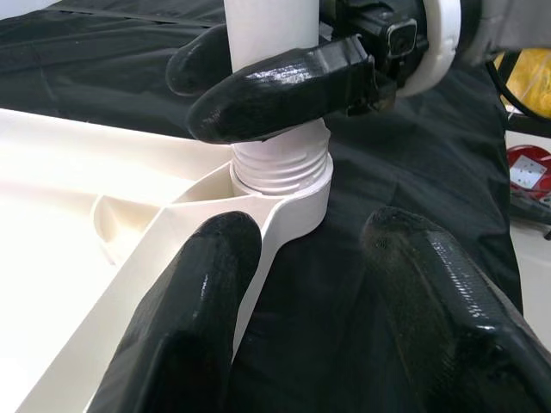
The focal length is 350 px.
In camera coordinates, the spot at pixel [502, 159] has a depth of 266 millimeters.
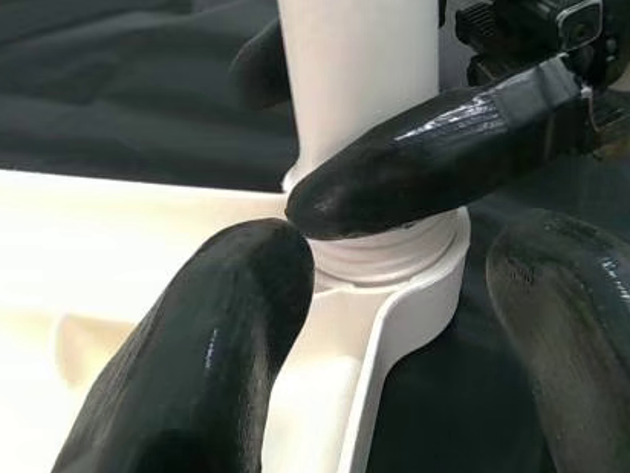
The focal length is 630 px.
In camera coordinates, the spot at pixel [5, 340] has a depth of 216 millimeters.
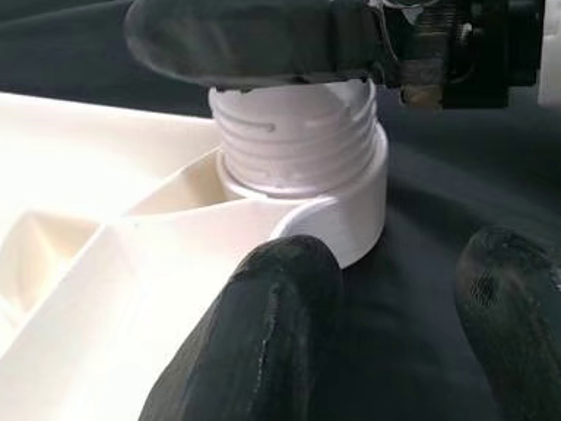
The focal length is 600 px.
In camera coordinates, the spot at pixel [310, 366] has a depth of 70 millimeters.
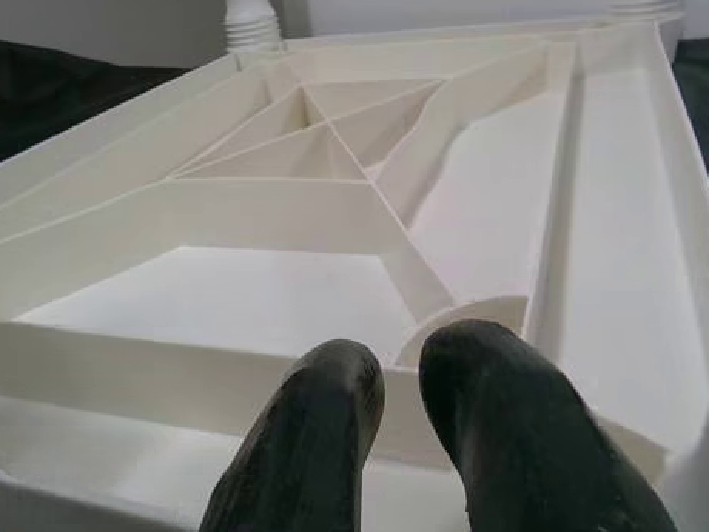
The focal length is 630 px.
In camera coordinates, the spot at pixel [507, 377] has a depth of 76 millimeters.
